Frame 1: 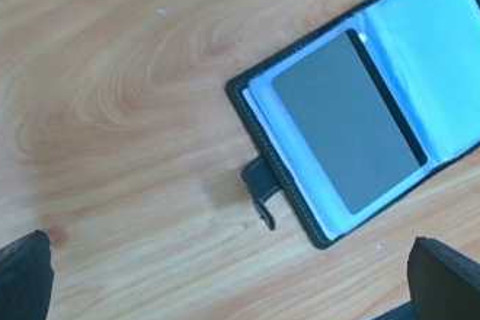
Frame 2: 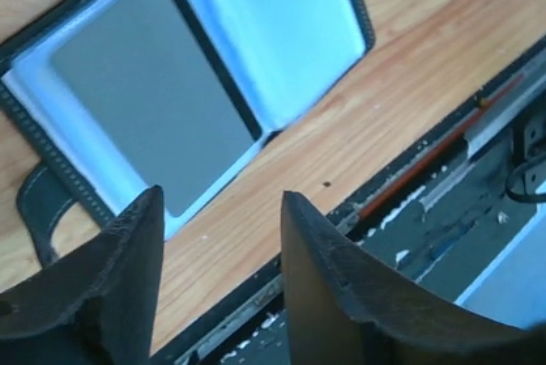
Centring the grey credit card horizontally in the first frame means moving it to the left.
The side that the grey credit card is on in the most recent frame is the left.
